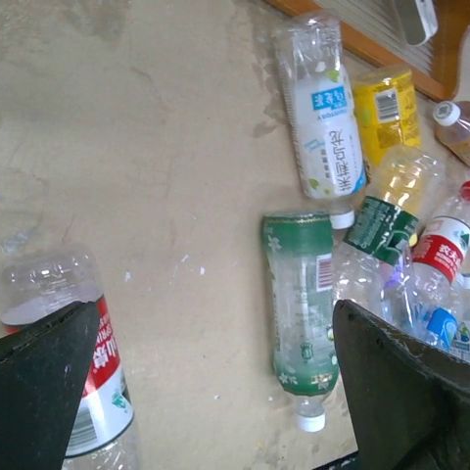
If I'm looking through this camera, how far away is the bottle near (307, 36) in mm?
Relative to the camera, the bottle near (307, 36) sits at a depth of 375mm.
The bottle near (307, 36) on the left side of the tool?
No
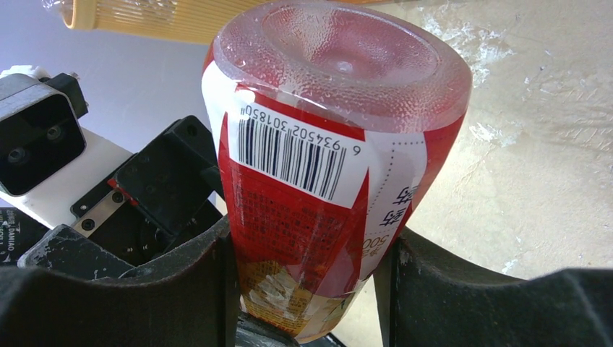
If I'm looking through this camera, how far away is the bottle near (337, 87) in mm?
Relative to the camera, the bottle near (337, 87) sits at a depth of 66mm.
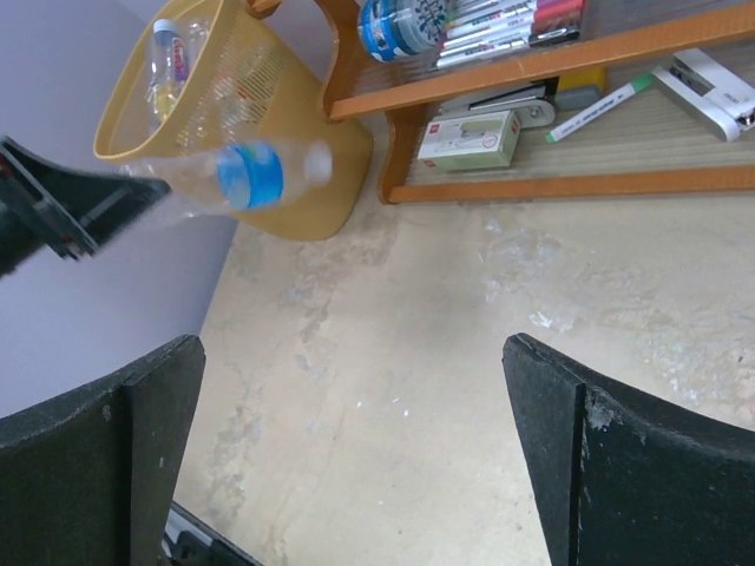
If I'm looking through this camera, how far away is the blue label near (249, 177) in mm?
Relative to the camera, the blue label near (249, 177) sits at a depth of 477mm.
